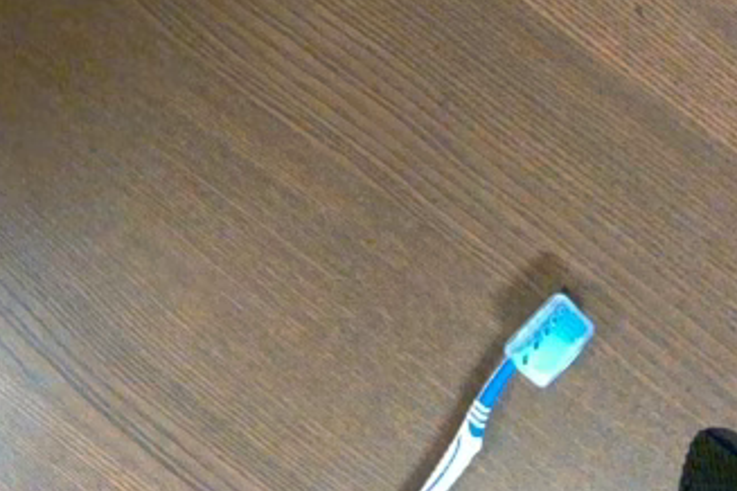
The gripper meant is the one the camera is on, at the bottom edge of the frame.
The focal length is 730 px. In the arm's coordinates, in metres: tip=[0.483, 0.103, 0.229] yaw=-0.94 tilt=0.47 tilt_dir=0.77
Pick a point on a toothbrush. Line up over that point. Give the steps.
Toothbrush: pixel (544, 347)
Spot straight below the gripper: (377, 294)
Gap right in the picture ≈ 0.073 m
Gap up in the picture ≈ -0.021 m
Picture right, in the arm's axes = (cos(yaw), sin(yaw)) = (cos(-0.94), sin(-0.94)) = (0.590, -0.808)
Picture up, in the arm's axes = (-sin(yaw), cos(yaw)) = (0.808, 0.590)
Move = gap right · picture right + gap up · picture up = 0.073 · (0.590, -0.808) + (-0.021) · (0.808, 0.590) = (0.026, -0.071) m
Goal = tip + move = (0.483, 0.103) + (0.026, -0.071) = (0.509, 0.032) m
Distance to move = √(0.026² + (-0.071)²) = 0.076 m
Lined up already (within 0.02 m)? 0.076 ≥ 0.02, so no
